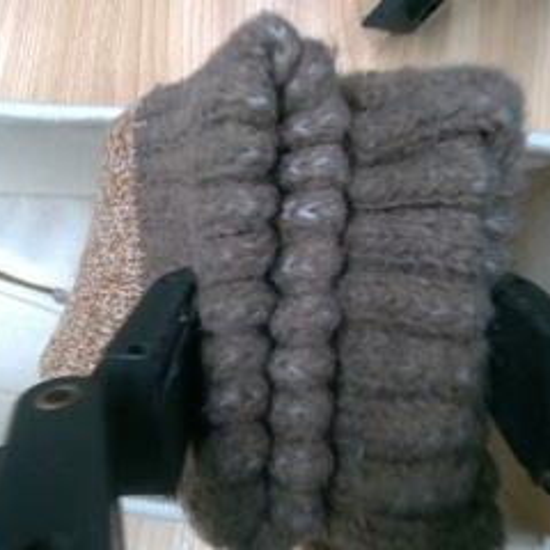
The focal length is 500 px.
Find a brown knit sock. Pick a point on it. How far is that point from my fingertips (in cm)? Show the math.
Where the fingertips would meet: at (326, 308), depth ≈ 11.4 cm
Brown knit sock: at (434, 136), depth ≈ 8.0 cm
Forward = object depth - fingertip depth = 8.0 - 11.4 = -3.4 cm
Right of the fingertips ≈ 1.4 cm
Down from the fingertips ≈ -3.0 cm
Straight-line distance = sqrt(forward^2 + right^2 + down^2) = sqrt((-3.4)^2 + 1.4^2 + (-3.0)^2) = 4.7 cm
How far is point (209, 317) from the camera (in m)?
0.084
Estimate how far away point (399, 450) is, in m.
0.077
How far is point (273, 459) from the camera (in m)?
0.082
